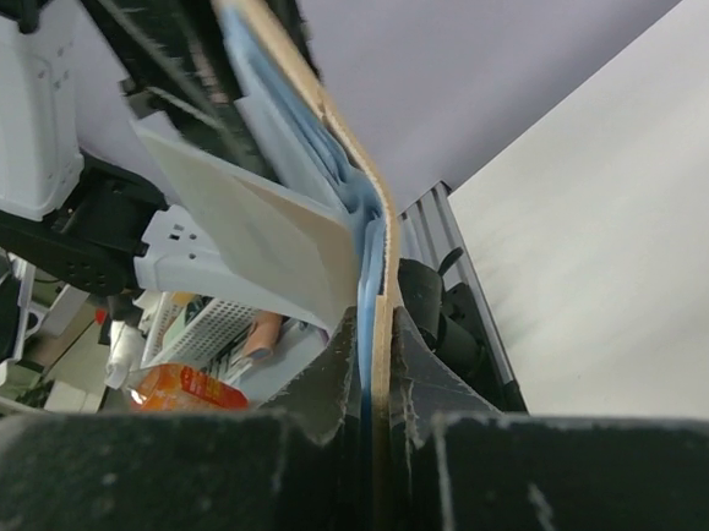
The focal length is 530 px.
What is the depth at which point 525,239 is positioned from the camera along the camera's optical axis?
571mm

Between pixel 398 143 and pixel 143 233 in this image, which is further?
pixel 398 143

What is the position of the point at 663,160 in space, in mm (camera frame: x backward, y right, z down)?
(-486, 295, -100)

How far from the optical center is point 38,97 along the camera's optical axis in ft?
1.046

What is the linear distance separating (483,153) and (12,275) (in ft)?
1.946

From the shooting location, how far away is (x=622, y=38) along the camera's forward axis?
25.21 inches

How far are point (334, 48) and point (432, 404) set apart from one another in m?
0.631

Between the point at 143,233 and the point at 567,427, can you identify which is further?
the point at 143,233

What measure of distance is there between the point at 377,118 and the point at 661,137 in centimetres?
34.6

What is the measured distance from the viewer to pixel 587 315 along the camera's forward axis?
46.3 cm

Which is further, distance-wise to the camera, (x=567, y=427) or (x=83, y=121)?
(x=83, y=121)

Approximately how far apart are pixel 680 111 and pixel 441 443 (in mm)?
585

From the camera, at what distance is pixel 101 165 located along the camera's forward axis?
0.445m

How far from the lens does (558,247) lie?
53.0cm

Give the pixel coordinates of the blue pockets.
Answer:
[247, 223]

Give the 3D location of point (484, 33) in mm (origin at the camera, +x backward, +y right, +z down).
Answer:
(-635, 160, -285)

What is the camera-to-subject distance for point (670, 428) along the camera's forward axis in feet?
0.107

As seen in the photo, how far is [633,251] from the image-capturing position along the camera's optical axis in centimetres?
46.0
